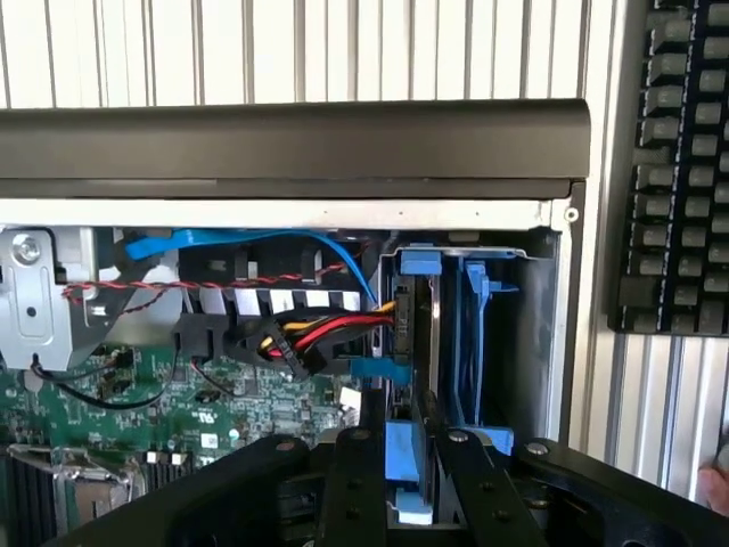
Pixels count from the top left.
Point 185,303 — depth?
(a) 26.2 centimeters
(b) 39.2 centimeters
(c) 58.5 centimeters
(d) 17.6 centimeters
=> a
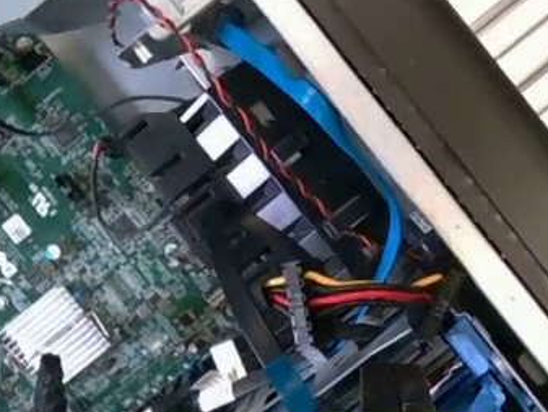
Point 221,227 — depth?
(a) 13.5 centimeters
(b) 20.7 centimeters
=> b
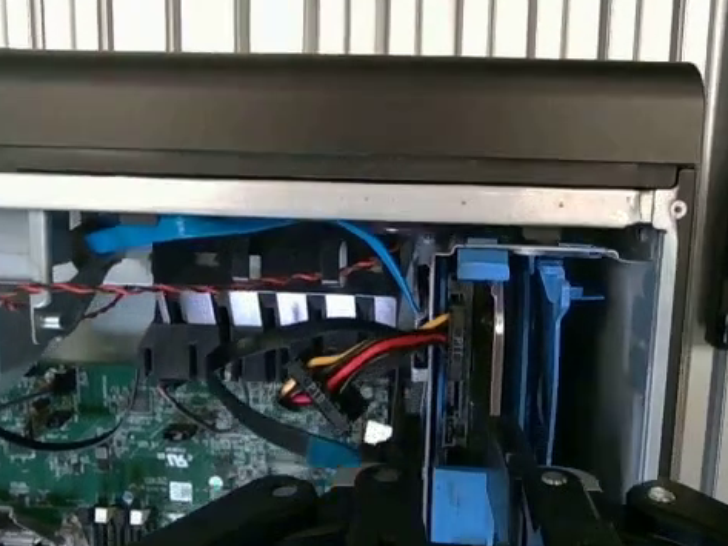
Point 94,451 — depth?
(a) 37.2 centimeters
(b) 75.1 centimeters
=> a
